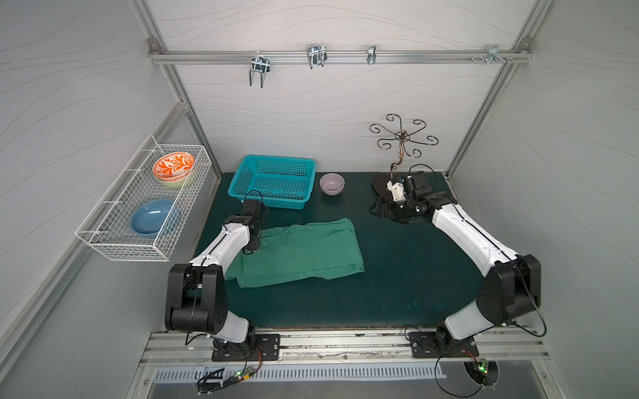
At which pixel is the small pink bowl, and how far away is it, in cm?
(331, 184), 114.5 cm
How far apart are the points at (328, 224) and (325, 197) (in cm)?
19.2
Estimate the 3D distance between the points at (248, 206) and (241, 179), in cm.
41.6
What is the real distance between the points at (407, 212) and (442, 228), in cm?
14.1
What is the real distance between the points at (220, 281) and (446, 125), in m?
1.05
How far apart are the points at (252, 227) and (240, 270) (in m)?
0.29
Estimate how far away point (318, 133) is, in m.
1.11
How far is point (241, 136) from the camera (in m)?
1.08
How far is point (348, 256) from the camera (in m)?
0.92
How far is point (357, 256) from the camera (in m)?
0.91
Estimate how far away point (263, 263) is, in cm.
86.2
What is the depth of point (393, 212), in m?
0.76
